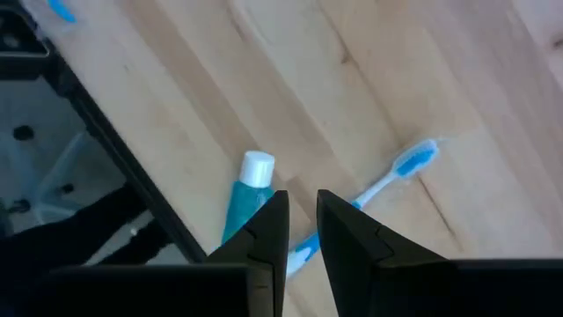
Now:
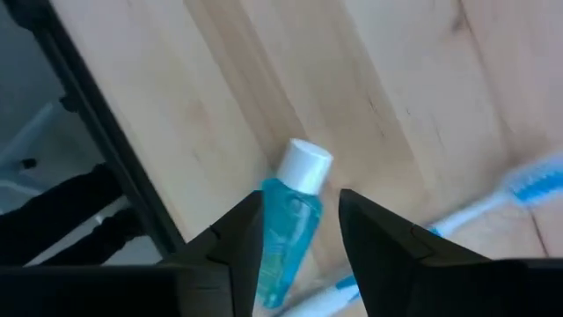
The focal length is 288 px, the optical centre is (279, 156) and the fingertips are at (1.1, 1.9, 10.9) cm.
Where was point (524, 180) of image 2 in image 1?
[404, 159]
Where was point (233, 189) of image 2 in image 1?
[215, 191]
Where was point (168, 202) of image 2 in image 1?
[176, 207]
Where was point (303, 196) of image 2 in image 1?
[259, 190]
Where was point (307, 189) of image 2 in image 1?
[261, 185]
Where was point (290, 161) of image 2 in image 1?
[247, 168]
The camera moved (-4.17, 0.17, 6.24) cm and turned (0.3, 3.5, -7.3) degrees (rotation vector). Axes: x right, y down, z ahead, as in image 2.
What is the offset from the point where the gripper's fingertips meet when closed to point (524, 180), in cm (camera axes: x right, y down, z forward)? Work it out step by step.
In image 1: (404, 159)
Lens distortion: small
Without the rotation = (404, 159) rotated by (-0.3, -3.5, 7.3) degrees = (382, 175)
Parallax in x = 382 − 524 = -142 px
Pixels from centre = 382 − 279 = 103 px
Depth = (focal length × move right − pixels from centre × move ahead) / parallax = (288 × (-4.17) − 103 × 6.24) / (-142) = (-1200.96 − 642.72) / (-142) = -1843.68 / (-142) = 13.0 cm
Right of the camera = (x − centre x) × depth / focal length = (524 − 279) × 13.0 / 288 = 11.1 cm
Down from the camera = (y − centre y) × depth / focal length = (180 − 156) × 13.0 / 288 = 1.1 cm
Offset = (right, down, depth) − fingertips = (11.1, 1.1, 13.0) − (1.1, 1.9, 10.9) = (10.0, -0.8, 2.1) cm
Between the fingers? no
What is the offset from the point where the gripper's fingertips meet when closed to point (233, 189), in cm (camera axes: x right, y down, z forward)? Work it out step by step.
In image 1: (215, 191)
Lens distortion: small
Without the rotation = (215, 191) rotated by (-0.3, -3.5, 7.3) degrees = (192, 183)
Parallax in x = 192 − 233 = -41 px
Pixels from centre = 192 − 279 = -87 px
Depth = (focal length × move right − pixels from centre × move ahead) / parallax = (288 × (-4.17) − (-87) × 6.24) / (-41) = (-1200.96 − (-542.88)) / (-41) = -658.08 / (-41) = 16.1 cm
Right of the camera = (x − centre x) × depth / focal length = (233 − 279) × 16.1 / 288 = -2.6 cm
Down from the camera = (y − centre y) × depth / focal length = (189 − 156) × 16.1 / 288 = 1.8 cm
Offset = (right, down, depth) − fingertips = (-2.6, 1.8, 16.1) − (1.1, 1.9, 10.9) = (-3.7, -0.1, 5.2) cm
Between the fingers? no
